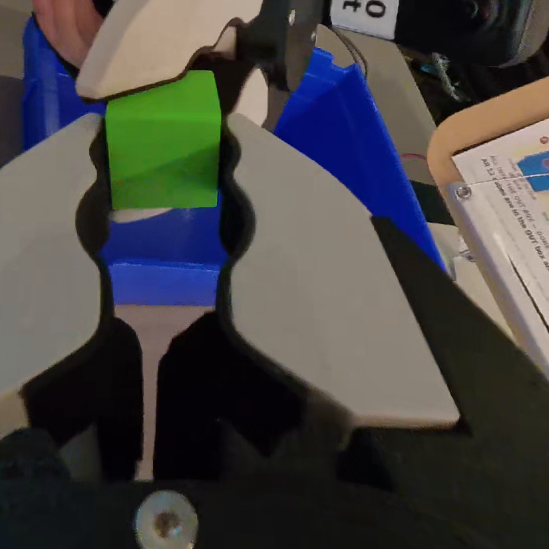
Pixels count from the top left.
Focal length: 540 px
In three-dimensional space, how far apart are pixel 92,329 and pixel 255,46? Roughly 15.0 cm.
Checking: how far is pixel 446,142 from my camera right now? Roughly 52.1 cm.
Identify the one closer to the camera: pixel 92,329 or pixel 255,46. Pixel 92,329.
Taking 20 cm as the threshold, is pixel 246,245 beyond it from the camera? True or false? False.
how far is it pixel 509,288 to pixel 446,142 Roughly 13.9 cm.
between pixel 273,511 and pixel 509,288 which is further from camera Pixel 509,288.
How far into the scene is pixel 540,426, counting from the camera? Roughly 7.5 cm.
